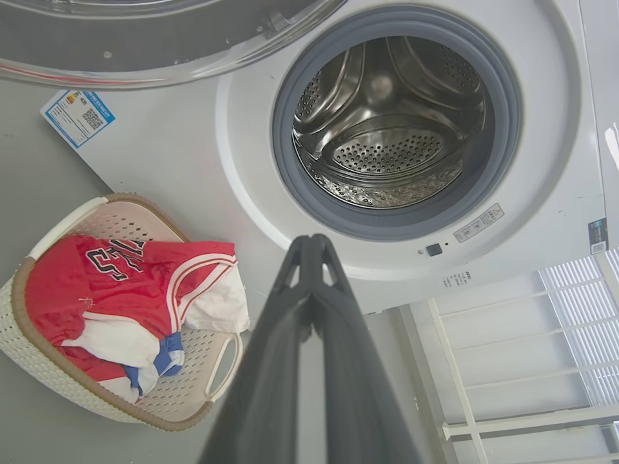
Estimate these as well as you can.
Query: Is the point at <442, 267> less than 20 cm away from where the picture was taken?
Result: no
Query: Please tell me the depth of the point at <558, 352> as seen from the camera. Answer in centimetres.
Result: 138.7 cm
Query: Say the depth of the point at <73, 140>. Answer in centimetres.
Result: 51.9 cm
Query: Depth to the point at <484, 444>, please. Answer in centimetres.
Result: 150.0 cm
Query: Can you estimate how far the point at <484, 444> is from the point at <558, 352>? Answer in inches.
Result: 22.8 in
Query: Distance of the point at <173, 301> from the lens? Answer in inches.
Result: 21.4 in
